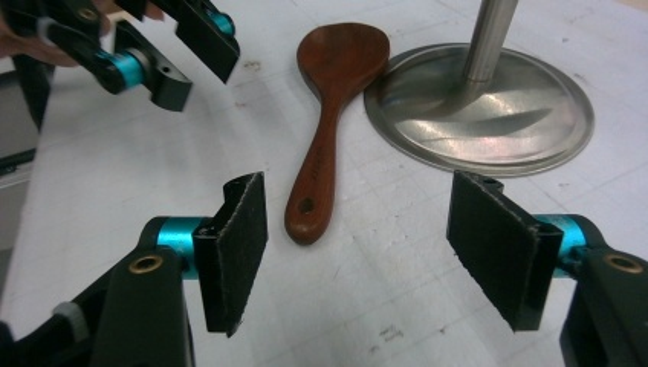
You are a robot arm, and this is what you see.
Operator: Depth reading at the spot at (387,208), in inches?
Robot: 7.0in
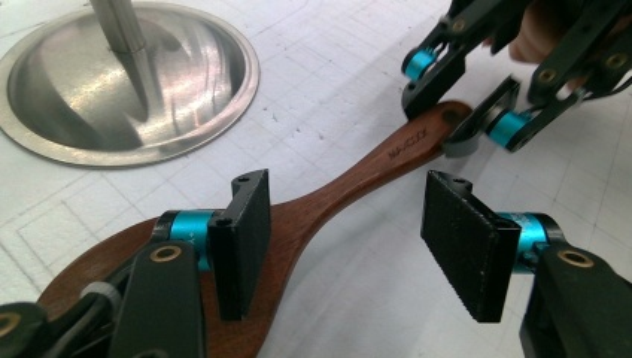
Operator: Depth reading at the spot at (331,266), in inches?
Robot: 5.9in
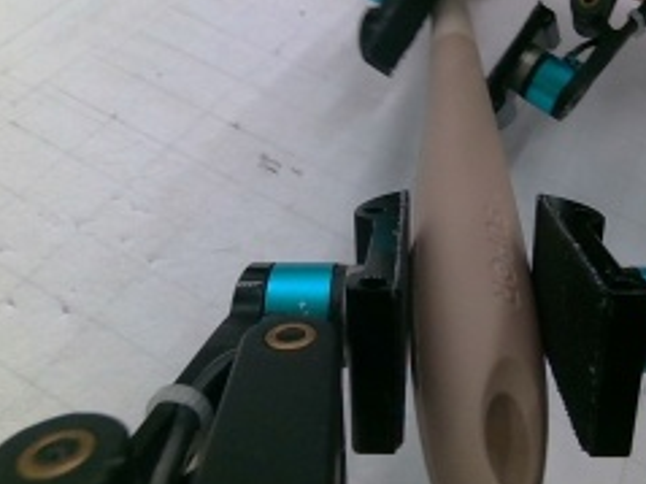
Operator: Depth reading at the spot at (325,1), in inches?
Robot: 9.9in
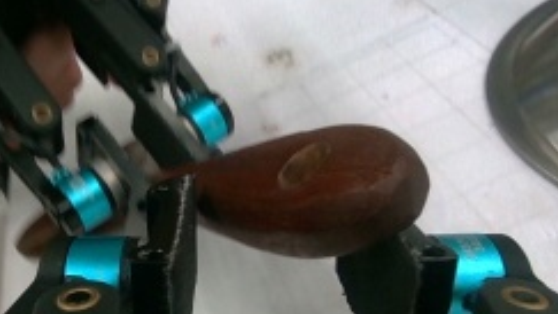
Operator: Depth reading at the spot at (412,35), in inches?
Robot: 10.2in
